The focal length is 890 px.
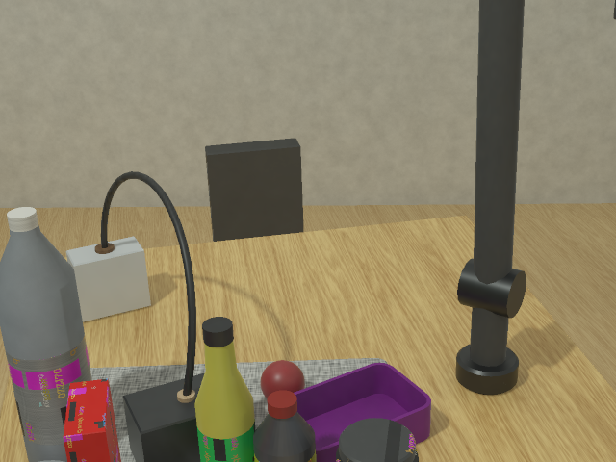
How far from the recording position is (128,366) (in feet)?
4.016

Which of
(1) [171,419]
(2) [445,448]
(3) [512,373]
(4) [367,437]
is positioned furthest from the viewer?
(3) [512,373]

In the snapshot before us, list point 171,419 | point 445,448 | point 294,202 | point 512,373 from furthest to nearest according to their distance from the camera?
1. point 294,202
2. point 512,373
3. point 445,448
4. point 171,419

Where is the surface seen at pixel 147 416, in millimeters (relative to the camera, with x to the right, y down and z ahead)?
(-178, 206, 983)

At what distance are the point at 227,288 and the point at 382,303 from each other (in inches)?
9.90

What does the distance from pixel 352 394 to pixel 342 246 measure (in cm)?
45.8

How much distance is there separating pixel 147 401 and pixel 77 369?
8.7 cm

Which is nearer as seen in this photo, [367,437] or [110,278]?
[367,437]

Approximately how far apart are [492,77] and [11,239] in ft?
1.785

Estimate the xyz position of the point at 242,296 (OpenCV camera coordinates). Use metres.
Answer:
(-0.104, 0.104, 1.392)

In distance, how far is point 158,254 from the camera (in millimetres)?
1537

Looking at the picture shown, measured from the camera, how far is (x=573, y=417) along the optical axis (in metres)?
1.092

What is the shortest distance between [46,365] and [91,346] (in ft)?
1.021

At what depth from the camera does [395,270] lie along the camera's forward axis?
4.772 ft

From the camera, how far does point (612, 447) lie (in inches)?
40.90

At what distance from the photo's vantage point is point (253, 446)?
0.902 metres

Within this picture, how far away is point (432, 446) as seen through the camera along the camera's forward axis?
1050 millimetres

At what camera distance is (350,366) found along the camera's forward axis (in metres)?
1.204

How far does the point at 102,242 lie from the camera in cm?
131.7

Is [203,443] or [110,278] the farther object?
[110,278]

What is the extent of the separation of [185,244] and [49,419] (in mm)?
247

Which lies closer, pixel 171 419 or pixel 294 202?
pixel 171 419

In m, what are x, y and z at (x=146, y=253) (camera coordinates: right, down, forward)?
(-0.281, 0.040, 1.542)
